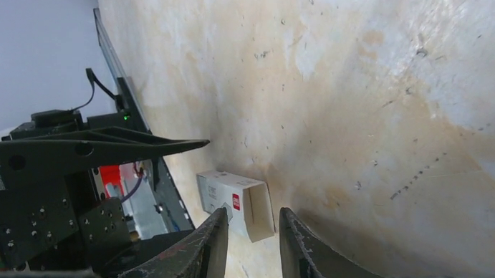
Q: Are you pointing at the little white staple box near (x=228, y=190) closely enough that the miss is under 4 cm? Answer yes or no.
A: yes
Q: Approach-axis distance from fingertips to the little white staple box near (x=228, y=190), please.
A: Looks like 0.9 in.
